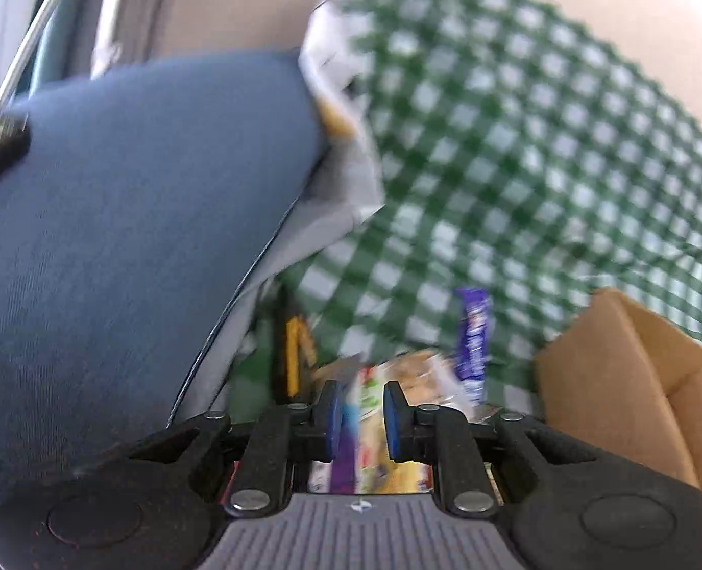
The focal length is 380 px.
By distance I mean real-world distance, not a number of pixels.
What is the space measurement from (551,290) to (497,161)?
21.4 centimetres

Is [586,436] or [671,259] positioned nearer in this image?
[586,436]

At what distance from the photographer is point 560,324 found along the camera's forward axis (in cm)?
47.4

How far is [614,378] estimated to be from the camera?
26.1cm

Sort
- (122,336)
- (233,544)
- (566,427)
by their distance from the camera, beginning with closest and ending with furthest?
(233,544)
(122,336)
(566,427)

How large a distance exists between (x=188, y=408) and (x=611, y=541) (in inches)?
8.28

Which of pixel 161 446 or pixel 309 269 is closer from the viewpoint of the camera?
pixel 161 446

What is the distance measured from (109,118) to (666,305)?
0.806 meters

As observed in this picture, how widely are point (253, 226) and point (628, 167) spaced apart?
1.948 ft

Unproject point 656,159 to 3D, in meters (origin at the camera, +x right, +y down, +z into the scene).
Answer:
(0.521, -0.224, 0.469)

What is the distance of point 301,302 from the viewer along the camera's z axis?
33.2 cm

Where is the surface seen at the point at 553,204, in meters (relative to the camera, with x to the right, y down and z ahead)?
(0.295, -0.120, 0.493)

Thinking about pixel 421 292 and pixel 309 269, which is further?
pixel 421 292

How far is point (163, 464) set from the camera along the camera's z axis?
0.065m

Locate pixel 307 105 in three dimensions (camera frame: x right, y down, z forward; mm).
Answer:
(-43, -176, 342)

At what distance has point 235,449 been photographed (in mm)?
85

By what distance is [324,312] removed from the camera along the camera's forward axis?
1.096 feet

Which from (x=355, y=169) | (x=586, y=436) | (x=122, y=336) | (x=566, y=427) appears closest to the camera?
(x=122, y=336)

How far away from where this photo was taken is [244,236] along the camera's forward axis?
24.0 centimetres

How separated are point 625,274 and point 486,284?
1.021ft

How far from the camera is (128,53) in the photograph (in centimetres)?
56.6

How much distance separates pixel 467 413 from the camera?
0.244m

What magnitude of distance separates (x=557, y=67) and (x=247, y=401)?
59.3 cm
